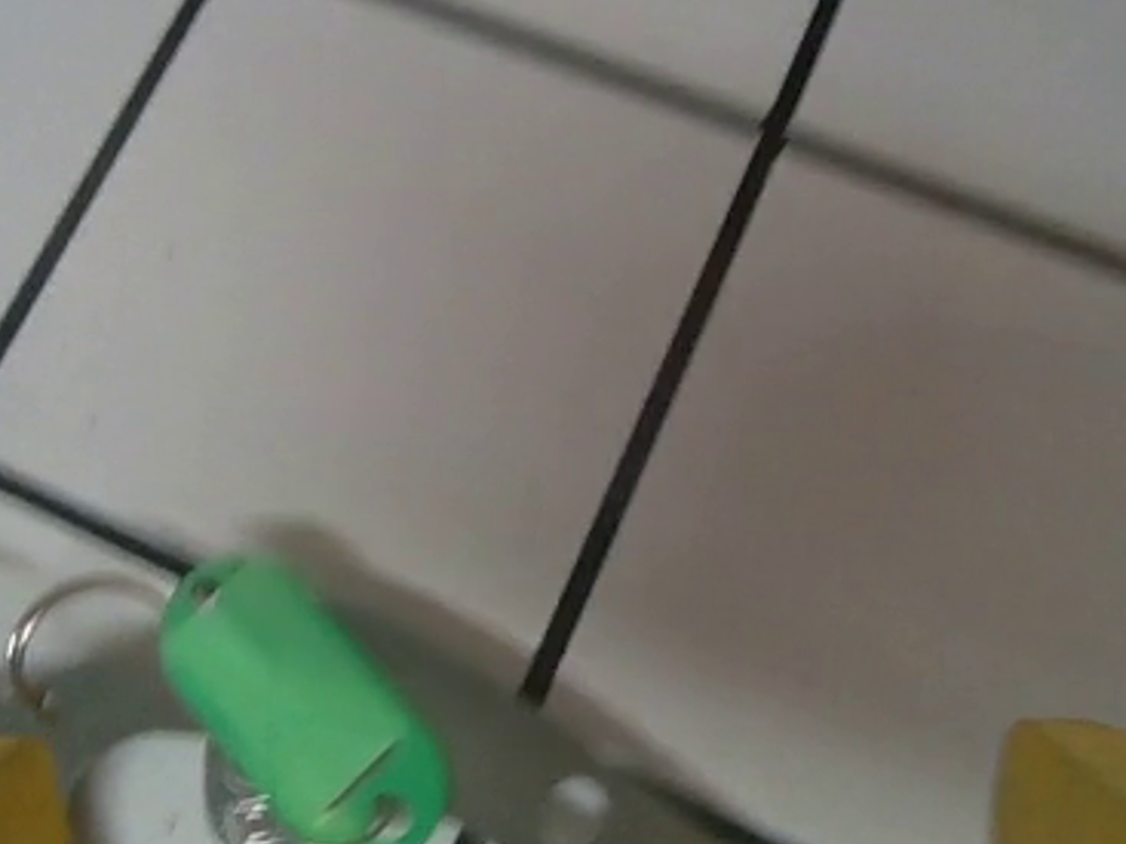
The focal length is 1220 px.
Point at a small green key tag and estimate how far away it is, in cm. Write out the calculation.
Pixel: (289, 695)
Edge pixels: (236, 767), (367, 660)
Size in the image = √((367 - 236)² + (767 - 660)²) = 169 px
True size ≈ 2.3 cm
Distance = focal length × true size / size in the image = 1220 × 2.3 / 169 = 16.6 cm
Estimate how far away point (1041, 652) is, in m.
0.17
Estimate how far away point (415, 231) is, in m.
0.19
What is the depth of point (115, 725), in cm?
17.5
